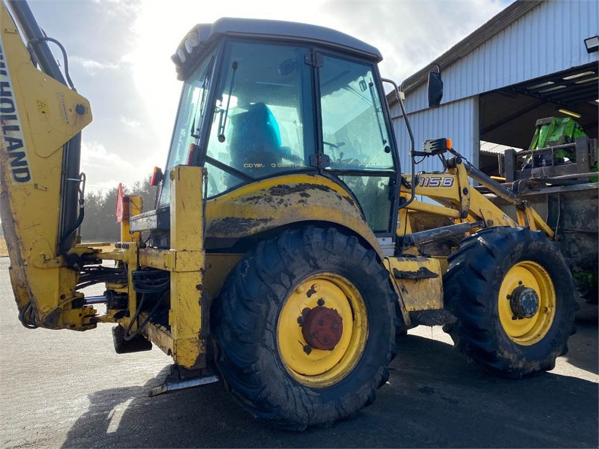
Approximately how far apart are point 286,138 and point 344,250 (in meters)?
0.95

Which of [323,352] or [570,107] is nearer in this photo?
[323,352]

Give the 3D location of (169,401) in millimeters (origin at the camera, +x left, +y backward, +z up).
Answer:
(967, -3389, -1319)

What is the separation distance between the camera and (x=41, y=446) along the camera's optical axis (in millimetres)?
2682

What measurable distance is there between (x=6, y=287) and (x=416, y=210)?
984 cm

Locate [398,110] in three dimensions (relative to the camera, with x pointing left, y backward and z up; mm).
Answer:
(-2729, -12555, 3132)

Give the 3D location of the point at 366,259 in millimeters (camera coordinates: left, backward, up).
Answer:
(-446, -3039, -236)

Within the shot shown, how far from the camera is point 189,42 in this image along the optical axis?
3.24 metres

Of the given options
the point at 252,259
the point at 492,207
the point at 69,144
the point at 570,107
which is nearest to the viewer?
the point at 252,259

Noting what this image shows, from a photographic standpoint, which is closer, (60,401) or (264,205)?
(264,205)

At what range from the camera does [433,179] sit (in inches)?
186

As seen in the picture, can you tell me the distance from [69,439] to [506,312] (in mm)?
3534

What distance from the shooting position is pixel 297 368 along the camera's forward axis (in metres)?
2.93

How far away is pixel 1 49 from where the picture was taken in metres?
2.95

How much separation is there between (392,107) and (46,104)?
1076 centimetres

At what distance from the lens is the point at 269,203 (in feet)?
9.49

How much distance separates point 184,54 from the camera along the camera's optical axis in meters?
3.55

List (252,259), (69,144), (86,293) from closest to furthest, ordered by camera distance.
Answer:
(252,259), (69,144), (86,293)

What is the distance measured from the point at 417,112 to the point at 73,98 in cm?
1043

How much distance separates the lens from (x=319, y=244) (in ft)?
9.35

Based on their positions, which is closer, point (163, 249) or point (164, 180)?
point (163, 249)

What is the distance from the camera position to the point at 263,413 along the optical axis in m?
2.65

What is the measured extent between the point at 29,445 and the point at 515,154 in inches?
299
